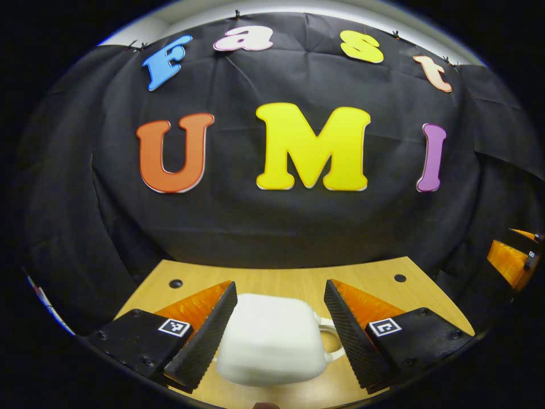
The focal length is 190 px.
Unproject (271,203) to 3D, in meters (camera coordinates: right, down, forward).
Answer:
(-0.004, -0.005, 0.518)

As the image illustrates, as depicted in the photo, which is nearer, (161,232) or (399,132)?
(399,132)

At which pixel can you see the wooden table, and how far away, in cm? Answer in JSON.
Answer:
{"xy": [286, 281], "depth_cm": 54.2}

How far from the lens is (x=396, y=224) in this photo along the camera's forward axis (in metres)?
0.53

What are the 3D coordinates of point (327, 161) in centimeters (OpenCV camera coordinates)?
(15.2, -13.7, 47.5)

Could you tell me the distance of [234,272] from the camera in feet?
1.91

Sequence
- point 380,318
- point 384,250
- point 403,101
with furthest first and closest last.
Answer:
1. point 384,250
2. point 403,101
3. point 380,318

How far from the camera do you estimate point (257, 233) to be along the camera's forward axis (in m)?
0.55

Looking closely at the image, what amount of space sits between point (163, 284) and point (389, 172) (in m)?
0.86

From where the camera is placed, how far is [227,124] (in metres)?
0.46

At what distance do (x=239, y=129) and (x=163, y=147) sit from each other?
0.26 metres

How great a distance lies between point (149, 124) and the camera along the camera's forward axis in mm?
449

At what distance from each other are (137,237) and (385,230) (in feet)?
3.11

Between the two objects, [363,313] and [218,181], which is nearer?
[363,313]

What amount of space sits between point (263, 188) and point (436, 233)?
2.445ft

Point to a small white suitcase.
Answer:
(266, 341)

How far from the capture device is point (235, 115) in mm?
448

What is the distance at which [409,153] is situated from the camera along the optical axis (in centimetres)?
45.1

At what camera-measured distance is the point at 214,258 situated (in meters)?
0.60
